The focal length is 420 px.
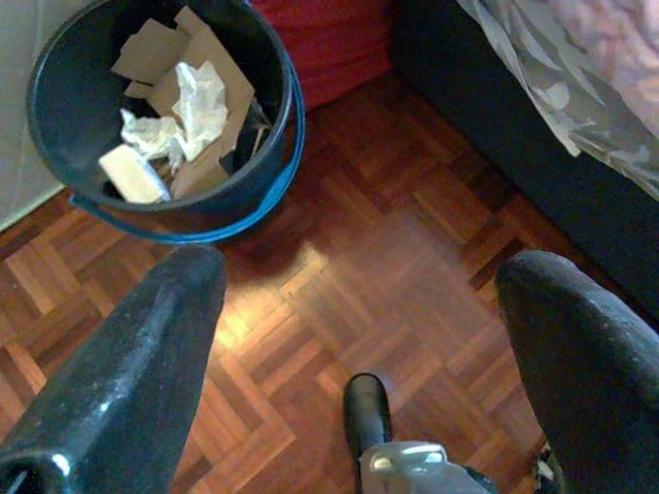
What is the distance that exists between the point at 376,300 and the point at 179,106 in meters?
0.427

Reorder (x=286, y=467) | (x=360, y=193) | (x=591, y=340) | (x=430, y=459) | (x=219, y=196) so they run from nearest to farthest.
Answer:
(x=591, y=340)
(x=430, y=459)
(x=219, y=196)
(x=286, y=467)
(x=360, y=193)

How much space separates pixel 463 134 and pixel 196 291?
0.777 meters

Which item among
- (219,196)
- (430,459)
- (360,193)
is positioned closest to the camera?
(430,459)

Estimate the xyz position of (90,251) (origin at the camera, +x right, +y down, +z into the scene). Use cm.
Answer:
(-41.2, 0.9, 71.9)

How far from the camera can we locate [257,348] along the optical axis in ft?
2.216

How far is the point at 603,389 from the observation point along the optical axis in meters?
0.065

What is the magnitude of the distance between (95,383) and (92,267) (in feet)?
2.465

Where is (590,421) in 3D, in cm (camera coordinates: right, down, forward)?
(4.4, 2.9, 6.9)

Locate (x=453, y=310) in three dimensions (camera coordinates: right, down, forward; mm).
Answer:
(211, 107, 694)

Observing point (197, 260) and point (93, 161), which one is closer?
point (197, 260)

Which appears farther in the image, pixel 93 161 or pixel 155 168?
pixel 155 168

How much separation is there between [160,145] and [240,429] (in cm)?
44.8

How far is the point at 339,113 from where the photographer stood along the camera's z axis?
2.664ft

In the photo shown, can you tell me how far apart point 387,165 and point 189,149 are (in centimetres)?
36.1

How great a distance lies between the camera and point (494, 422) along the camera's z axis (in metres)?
0.642

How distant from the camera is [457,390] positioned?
659 mm

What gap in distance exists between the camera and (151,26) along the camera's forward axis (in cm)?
51.3

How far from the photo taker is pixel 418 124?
80.4 cm

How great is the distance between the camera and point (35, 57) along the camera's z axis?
1.754 ft

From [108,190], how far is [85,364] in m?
0.556

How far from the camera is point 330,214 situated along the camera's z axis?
748 millimetres

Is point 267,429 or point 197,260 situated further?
point 267,429
